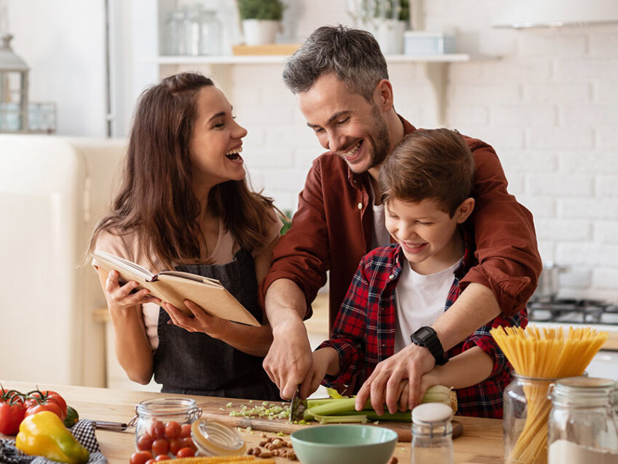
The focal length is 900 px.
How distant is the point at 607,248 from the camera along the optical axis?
365 centimetres

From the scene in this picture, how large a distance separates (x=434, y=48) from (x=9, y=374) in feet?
7.05

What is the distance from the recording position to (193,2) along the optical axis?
13.7ft

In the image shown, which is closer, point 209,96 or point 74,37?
point 209,96

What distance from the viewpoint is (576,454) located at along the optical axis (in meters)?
1.36

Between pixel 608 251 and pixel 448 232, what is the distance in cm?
182

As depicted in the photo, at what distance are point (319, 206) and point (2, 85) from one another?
2.04m

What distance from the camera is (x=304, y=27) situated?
396 centimetres

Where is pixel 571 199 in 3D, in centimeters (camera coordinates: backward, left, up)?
(-369, -108, 13)

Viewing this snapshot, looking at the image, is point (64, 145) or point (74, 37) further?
point (74, 37)

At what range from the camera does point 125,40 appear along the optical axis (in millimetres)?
4183

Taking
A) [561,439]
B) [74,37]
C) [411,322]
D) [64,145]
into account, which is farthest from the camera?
[74,37]

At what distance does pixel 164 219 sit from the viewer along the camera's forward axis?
95.2 inches

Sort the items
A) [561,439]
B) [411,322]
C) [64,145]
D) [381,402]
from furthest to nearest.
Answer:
[64,145] → [411,322] → [381,402] → [561,439]

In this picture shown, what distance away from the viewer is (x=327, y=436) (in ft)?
4.96

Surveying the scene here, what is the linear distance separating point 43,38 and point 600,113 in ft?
8.35

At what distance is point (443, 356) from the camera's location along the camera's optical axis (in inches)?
73.4

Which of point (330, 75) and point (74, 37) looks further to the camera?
point (74, 37)

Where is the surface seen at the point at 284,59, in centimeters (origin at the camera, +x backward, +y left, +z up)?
(-376, 10, 72)

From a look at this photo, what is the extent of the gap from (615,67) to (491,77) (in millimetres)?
488

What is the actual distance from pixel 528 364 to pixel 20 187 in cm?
257

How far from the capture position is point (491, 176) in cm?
218

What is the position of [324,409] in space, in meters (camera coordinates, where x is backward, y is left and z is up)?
(-1.84, -0.03, -0.37)
